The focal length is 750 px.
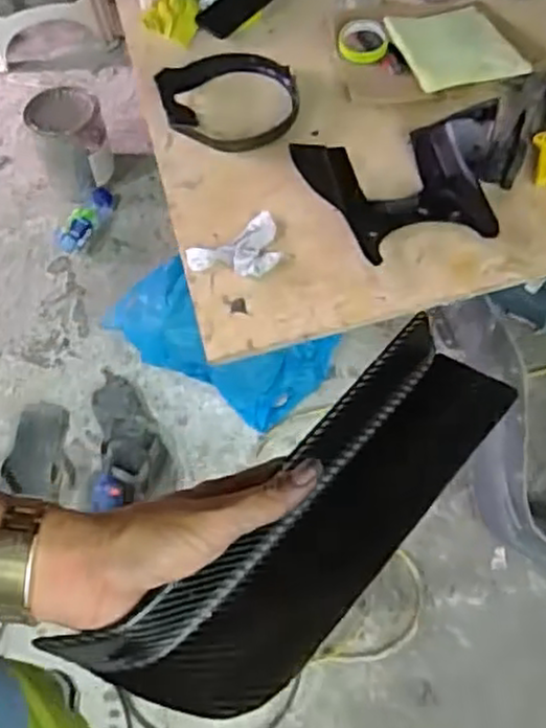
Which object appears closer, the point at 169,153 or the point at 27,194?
the point at 169,153

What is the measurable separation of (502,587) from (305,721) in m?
0.376

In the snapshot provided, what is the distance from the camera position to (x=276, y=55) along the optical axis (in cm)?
129.3

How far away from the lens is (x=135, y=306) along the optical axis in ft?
4.452

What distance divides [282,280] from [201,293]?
0.123 meters

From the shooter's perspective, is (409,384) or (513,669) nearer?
(409,384)

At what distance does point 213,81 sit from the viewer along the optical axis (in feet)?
4.157

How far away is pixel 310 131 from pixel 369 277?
0.996 ft

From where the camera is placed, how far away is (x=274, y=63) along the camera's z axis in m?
1.264

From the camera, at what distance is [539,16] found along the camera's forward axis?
1.328 meters

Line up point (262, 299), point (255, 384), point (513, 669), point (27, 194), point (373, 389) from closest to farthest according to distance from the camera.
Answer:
1. point (373, 389)
2. point (262, 299)
3. point (513, 669)
4. point (255, 384)
5. point (27, 194)

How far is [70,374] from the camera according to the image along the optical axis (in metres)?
1.475

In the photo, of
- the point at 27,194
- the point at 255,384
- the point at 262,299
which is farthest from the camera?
the point at 27,194

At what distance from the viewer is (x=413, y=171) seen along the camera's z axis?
1.198m

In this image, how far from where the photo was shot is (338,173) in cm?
115.0

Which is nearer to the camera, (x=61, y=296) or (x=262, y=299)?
(x=262, y=299)

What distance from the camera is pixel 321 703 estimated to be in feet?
3.925

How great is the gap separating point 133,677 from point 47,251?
1353mm

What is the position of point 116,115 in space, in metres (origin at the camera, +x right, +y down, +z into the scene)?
(-0.380, -0.605, 1.784)

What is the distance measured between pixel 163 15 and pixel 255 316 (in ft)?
2.116

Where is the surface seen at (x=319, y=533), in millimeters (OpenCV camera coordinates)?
(26, 93, 425)

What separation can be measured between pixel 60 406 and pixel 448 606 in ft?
2.546

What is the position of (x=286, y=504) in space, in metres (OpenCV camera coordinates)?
(0.007, 0.069, 0.378)
